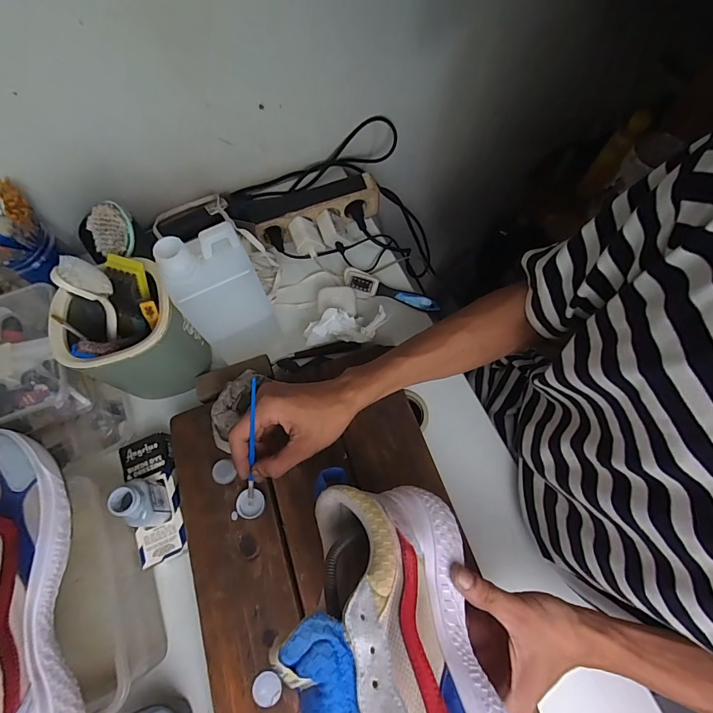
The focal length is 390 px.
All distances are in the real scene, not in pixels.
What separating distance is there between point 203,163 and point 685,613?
73.7cm

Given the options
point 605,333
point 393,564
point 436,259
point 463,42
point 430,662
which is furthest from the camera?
point 436,259

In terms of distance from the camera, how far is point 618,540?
12.57 inches

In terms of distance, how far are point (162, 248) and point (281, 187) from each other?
0.345m

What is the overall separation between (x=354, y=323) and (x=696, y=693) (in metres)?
0.459

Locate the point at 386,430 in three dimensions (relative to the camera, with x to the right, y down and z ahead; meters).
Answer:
(0.035, 0.088, 0.465)

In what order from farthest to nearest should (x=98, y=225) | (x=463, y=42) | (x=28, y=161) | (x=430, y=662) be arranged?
1. (x=463, y=42)
2. (x=28, y=161)
3. (x=98, y=225)
4. (x=430, y=662)

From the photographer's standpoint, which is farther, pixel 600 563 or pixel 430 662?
pixel 600 563

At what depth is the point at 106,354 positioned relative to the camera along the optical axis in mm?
397

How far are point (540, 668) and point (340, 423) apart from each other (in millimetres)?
245

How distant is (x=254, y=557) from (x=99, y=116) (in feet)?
1.854

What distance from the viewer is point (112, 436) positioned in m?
0.505

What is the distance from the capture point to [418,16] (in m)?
0.596

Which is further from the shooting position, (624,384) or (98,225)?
(98,225)

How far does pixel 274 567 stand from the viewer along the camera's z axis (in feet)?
1.356

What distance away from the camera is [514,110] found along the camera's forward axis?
85.5 centimetres

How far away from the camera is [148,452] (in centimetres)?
47.1

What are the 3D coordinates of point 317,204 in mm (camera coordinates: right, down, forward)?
(-57, -226, 583)

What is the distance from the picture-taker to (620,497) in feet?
0.985

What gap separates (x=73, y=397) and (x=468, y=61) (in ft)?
2.770

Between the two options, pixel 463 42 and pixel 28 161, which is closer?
pixel 28 161

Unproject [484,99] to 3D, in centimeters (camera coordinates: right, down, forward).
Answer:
(26.7, -53.5, 81.7)

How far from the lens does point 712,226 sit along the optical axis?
0.228m
